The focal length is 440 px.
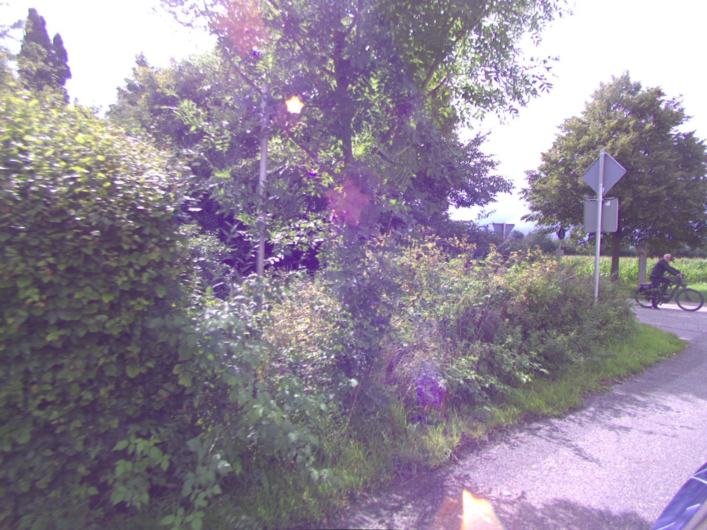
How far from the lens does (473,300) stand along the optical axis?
16.9ft

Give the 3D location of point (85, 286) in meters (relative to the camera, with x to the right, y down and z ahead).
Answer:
(-1.41, 0.11, 2.30)

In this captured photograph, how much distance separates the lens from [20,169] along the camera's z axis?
2272mm

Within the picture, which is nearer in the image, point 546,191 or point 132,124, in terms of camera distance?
point 132,124

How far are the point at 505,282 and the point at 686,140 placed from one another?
19.9m

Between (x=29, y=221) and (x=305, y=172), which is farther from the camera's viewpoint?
(x=305, y=172)

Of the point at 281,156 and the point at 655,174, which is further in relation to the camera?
the point at 655,174

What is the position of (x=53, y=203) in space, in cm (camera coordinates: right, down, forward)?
(-151, -30, 220)

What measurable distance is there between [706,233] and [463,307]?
2007 centimetres

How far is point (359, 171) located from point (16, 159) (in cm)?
199

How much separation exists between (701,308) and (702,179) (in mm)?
8453

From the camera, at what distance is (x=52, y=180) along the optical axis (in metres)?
2.32

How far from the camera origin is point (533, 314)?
18.2 ft

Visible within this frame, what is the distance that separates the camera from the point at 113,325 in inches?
362

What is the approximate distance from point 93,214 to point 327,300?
1888mm

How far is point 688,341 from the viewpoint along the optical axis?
27.0 feet

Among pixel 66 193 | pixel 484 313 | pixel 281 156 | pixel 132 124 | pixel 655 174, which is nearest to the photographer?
pixel 66 193

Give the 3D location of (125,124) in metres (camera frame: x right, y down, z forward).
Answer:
(-1.69, -1.00, 3.24)

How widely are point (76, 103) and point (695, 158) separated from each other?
78.6ft

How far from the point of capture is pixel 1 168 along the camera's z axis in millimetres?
2208

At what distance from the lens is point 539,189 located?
21995mm

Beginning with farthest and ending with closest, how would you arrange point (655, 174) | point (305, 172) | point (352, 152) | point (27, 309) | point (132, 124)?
point (655, 174), point (305, 172), point (352, 152), point (132, 124), point (27, 309)

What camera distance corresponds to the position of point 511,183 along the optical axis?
12.6m
